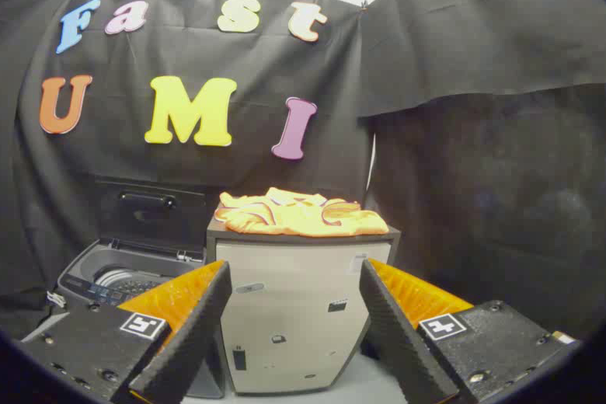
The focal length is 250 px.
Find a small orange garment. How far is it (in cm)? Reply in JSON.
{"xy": [271, 222], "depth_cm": 43.3}
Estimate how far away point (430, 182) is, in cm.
74.6
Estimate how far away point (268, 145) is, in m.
1.009
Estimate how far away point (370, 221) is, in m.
0.485
